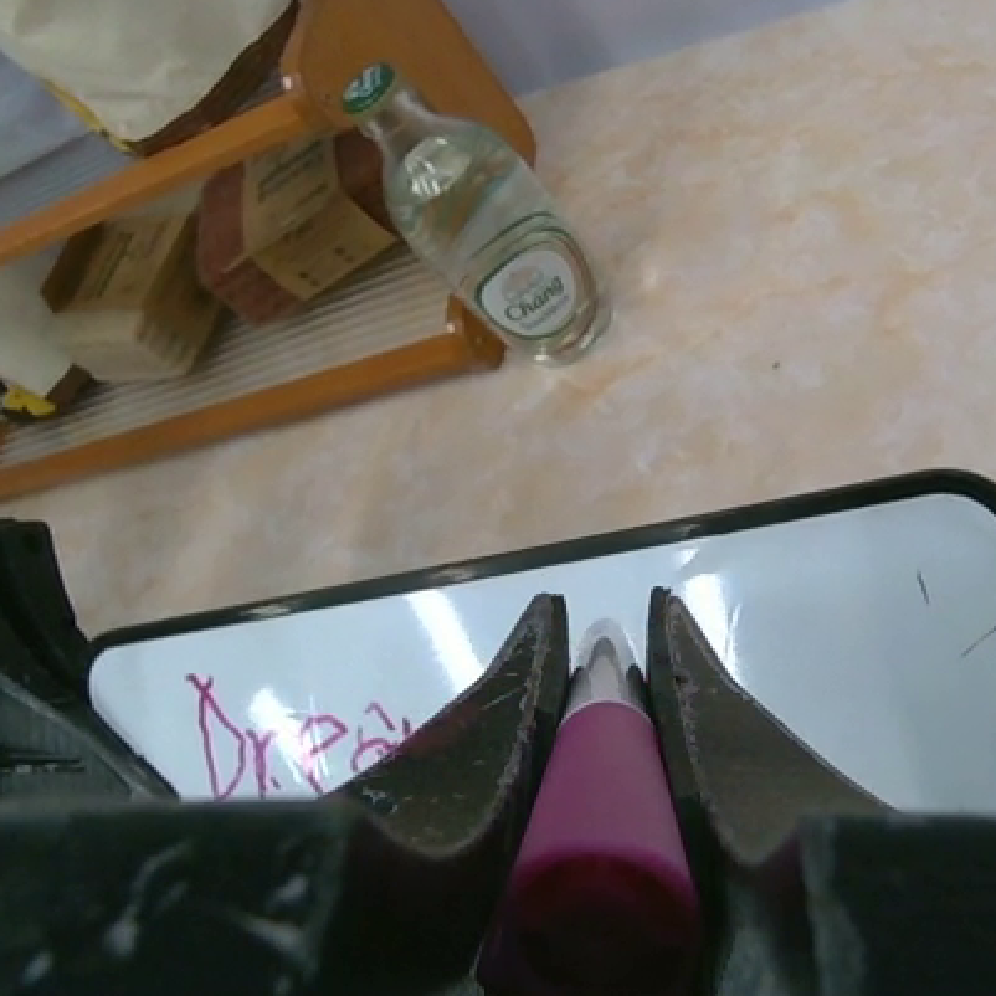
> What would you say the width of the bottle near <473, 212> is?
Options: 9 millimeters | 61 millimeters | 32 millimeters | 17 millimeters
61 millimeters
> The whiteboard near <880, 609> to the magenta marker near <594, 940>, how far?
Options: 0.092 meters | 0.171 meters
0.171 meters
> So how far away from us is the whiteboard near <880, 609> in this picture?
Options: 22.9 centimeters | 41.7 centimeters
22.9 centimeters
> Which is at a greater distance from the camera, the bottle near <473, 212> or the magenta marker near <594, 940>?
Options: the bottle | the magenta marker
the bottle
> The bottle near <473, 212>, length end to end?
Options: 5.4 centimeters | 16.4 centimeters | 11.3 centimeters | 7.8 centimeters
16.4 centimeters
